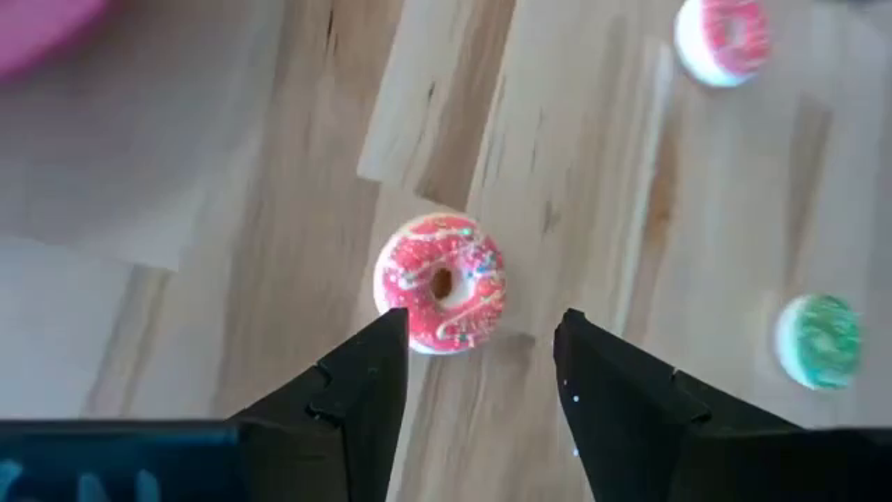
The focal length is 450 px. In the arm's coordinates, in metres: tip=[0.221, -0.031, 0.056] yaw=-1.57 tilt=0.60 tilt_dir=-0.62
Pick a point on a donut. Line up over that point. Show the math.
Donut: pixel (439, 283)
Going straight down, the gripper lands at: (435, 329)
Offset right in the image ≈ 0.002 m
Offset up in the image ≈ 0.015 m
Image right, in the arm's axes = (cos(yaw), sin(yaw)) = (cos(-1.57), sin(-1.57)) = (0.001, -1.000)
Image up, in the arm's axes = (-sin(yaw), cos(yaw)) = (1.000, 0.001)
Move = offset right × image right + offset up × image up = 0.002 × (0.001, -1.000) + 0.015 × (1.000, 0.001) = (0.015, -0.002) m
Goal = tip + move = (0.221, -0.031) + (0.015, -0.002) = (0.236, -0.033) m
Length of the move = √(0.015² + (-0.002)²) = 0.015 m
Lined up to begin with (within 0.02 m)? 0.015 < 0.02, so yes
